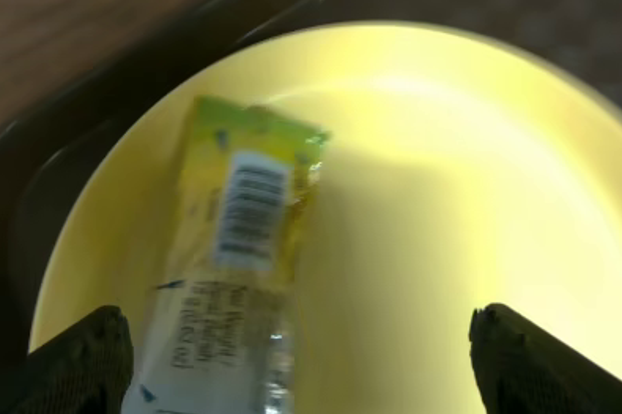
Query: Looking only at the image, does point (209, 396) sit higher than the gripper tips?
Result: no
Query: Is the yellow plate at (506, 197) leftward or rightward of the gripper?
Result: right
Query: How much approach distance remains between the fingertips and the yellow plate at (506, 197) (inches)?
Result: 2.6 inches
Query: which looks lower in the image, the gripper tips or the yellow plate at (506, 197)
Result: the gripper tips
